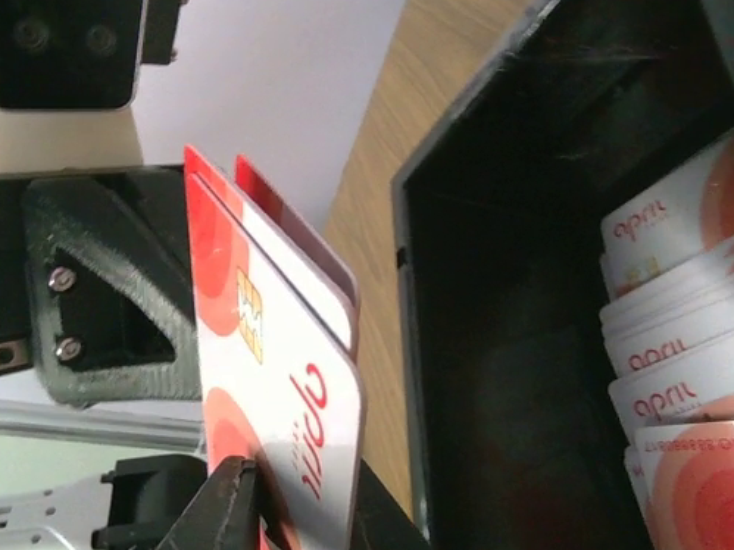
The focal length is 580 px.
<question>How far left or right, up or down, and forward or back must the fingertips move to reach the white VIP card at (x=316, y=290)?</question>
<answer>right by 2 mm, up by 43 mm, back by 13 mm</answer>
